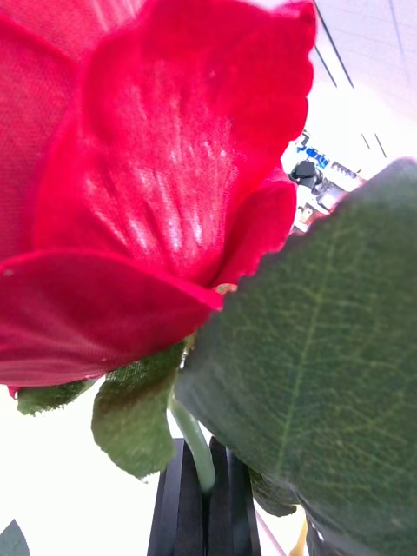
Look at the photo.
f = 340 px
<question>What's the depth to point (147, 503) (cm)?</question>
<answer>44.7 centimetres.</answer>
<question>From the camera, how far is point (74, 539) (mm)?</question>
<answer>363 millimetres.</answer>
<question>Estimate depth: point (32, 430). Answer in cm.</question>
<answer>43.2 centimetres.</answer>
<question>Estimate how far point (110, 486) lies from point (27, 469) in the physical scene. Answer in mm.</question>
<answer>106 millimetres.</answer>
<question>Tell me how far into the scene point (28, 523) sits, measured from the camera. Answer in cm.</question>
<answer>34.9 centimetres.</answer>
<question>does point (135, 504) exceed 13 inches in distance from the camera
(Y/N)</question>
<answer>Y.</answer>
